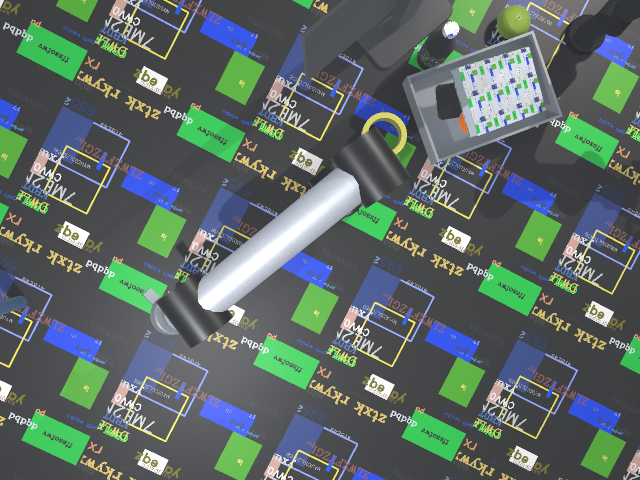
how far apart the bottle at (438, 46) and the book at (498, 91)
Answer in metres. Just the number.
0.16
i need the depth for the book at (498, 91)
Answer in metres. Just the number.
1.28
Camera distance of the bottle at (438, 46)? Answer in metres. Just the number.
1.24
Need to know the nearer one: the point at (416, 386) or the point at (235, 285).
point at (235, 285)
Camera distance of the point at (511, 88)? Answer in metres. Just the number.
1.30
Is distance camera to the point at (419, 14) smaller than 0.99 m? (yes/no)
No
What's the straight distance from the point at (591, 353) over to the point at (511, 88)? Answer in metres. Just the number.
0.66
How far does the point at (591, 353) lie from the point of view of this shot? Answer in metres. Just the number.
1.44
